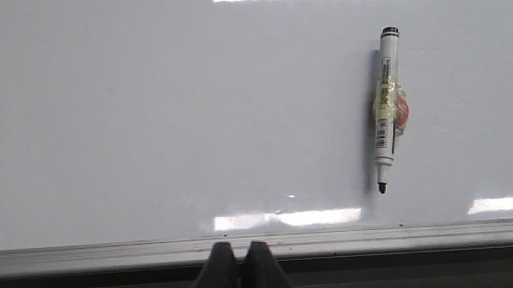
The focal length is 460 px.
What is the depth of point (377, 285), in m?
0.379
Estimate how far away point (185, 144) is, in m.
0.355
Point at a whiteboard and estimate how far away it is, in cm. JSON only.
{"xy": [121, 107], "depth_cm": 35.8}
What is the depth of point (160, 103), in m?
0.362
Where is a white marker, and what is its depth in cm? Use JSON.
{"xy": [385, 101], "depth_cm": 35.6}
